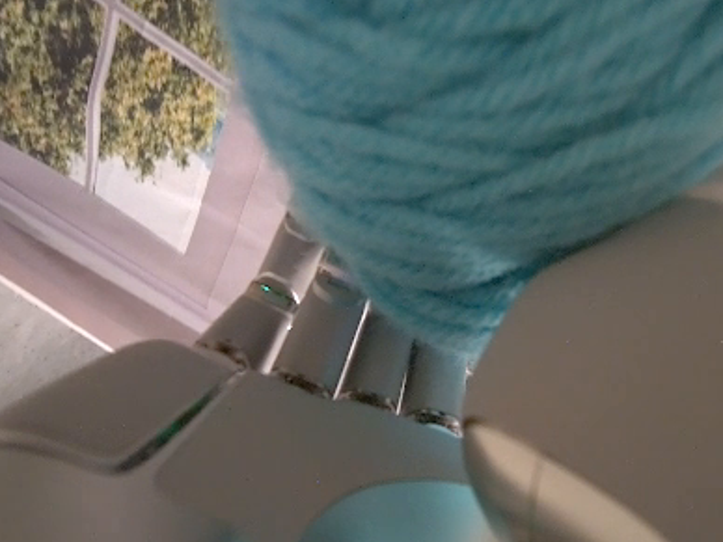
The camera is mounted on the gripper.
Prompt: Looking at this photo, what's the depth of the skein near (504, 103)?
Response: ~64 millimetres.

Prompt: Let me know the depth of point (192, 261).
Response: ~548 millimetres.

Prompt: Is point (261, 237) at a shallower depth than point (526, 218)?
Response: No.

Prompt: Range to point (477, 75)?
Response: ~64 millimetres.

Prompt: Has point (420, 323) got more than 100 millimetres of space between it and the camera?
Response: No.

